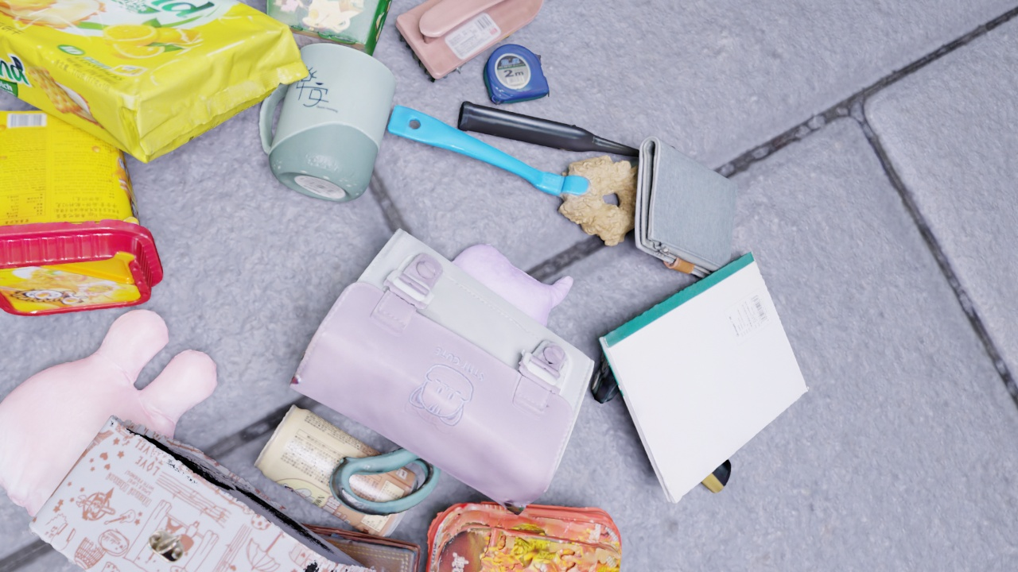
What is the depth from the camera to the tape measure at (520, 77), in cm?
67.5
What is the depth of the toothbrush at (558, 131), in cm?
67.9
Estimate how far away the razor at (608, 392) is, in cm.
65.0
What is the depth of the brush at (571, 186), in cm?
64.8
